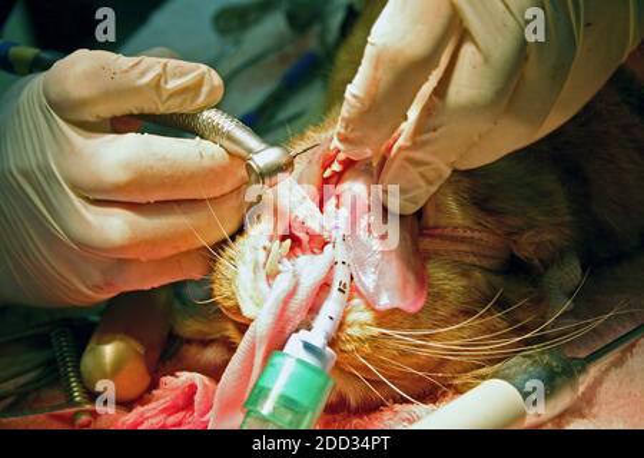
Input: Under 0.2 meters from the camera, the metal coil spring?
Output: No
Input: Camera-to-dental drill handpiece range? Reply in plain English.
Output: The dental drill handpiece is at a depth of 0.495 meters.
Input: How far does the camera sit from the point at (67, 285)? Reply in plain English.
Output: The distance from the camera to the point at (67, 285) is 0.532 meters.
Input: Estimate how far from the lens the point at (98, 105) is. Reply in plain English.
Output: From the viewpoint of this photo, the point at (98, 105) is 0.505 meters away.
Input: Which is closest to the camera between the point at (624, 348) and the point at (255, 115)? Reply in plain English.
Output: Between the point at (624, 348) and the point at (255, 115), the one more in the foreground is the point at (624, 348).
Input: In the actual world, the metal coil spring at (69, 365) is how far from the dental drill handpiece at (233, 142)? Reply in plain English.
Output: The segment joining the metal coil spring at (69, 365) and the dental drill handpiece at (233, 142) has a length of 0.122 meters.
